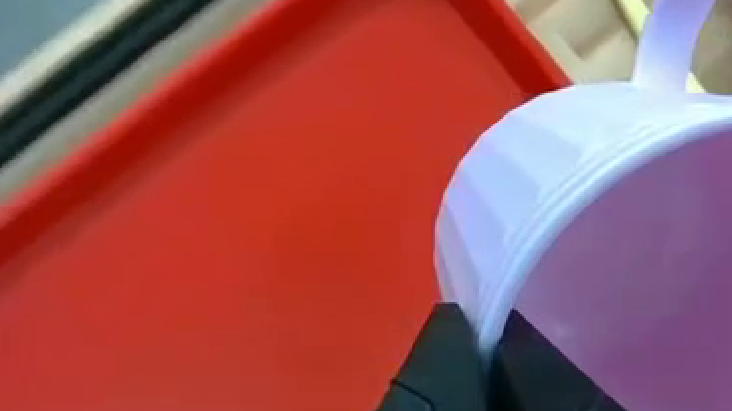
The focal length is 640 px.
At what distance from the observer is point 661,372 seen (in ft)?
0.497

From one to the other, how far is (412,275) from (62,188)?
22.2 cm

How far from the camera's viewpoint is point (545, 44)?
17.00 inches

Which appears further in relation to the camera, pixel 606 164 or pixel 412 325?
pixel 412 325

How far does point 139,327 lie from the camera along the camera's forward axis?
41.6cm

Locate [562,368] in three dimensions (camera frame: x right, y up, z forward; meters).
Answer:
(0.025, -0.021, 0.078)

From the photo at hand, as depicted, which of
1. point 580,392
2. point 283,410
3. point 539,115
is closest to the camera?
point 580,392

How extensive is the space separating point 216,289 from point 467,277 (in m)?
0.329

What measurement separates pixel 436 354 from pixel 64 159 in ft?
1.300

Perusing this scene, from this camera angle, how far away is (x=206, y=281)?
1.373ft

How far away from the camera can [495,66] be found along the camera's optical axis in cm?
42.9

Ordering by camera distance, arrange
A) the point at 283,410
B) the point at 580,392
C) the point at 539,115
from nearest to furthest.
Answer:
the point at 580,392 → the point at 539,115 → the point at 283,410

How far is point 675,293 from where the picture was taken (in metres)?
0.156

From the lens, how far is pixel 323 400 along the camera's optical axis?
1.335ft

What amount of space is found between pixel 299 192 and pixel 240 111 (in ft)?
0.216

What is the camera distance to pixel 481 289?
98mm

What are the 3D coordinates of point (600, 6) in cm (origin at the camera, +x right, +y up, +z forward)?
(16.2, 13.8, 43.3)

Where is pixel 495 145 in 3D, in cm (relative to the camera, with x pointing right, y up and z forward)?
(3.0, 1.4, 14.5)

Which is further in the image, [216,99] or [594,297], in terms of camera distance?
[216,99]

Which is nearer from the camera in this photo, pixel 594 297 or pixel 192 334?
pixel 594 297

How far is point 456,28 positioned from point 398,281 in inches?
6.86

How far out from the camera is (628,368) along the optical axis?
0.155 m

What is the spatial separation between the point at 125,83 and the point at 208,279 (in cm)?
13.7
